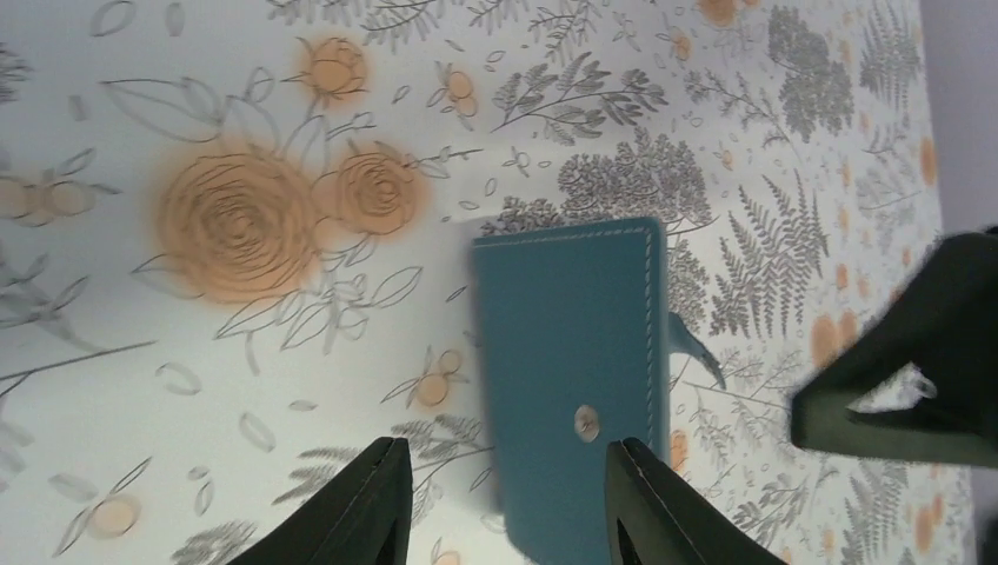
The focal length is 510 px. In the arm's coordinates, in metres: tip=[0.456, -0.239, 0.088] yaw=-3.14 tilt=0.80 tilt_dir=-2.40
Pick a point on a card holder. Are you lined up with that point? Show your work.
Card holder: at (570, 281)
Where the gripper would land, going straight down: (361, 408)
Gap right in the image ≈ 0.034 m
Gap up in the image ≈ 0.036 m
Image right, in the arm's axes = (cos(yaw), sin(yaw)) = (cos(-3.14), sin(-3.14)) = (-1.000, -0.002)
Image up, in the arm's axes = (-sin(yaw), cos(yaw)) = (0.002, -1.000)
Move = gap right × image right + gap up × image up = 0.034 × (-1.000, -0.002) + 0.036 × (0.002, -1.000) = (-0.034, -0.036) m
New position = tip + move = (0.456, -0.239) + (-0.034, -0.036) = (0.422, -0.275) m
Length of the move = √((-0.034)² + (-0.036)²) = 0.050 m
Lined up (within 0.02 m)? 0.050 ≥ 0.02, so no
